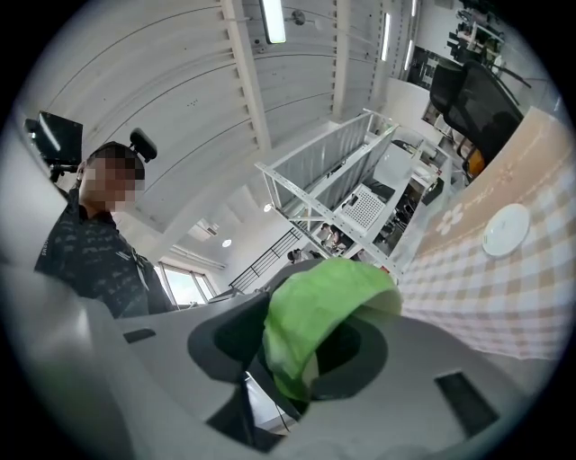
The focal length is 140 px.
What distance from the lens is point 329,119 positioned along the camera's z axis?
7.382 ft

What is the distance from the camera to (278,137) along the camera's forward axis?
2010 millimetres

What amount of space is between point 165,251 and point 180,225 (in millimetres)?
493

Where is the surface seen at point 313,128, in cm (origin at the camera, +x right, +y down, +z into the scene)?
(44.4, -179.6, 215.9)

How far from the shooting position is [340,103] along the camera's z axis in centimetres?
209.2

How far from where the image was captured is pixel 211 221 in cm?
482.6

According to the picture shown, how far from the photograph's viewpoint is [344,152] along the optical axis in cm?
170.5

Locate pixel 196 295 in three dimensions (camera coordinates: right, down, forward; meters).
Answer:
(-3.517, 2.599, 4.270)

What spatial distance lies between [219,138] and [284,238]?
236.42 inches

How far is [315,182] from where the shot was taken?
1.648 m

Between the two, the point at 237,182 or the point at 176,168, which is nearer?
the point at 176,168

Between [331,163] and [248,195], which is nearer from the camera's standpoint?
[331,163]

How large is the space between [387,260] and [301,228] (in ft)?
2.823

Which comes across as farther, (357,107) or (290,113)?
(357,107)

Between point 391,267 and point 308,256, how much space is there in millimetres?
2041

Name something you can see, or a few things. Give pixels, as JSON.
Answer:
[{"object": "plate", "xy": [506, 229]}, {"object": "cabbage", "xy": [315, 314]}]

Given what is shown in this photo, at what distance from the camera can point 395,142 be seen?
1.599 meters

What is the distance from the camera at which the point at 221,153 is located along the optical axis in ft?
5.220
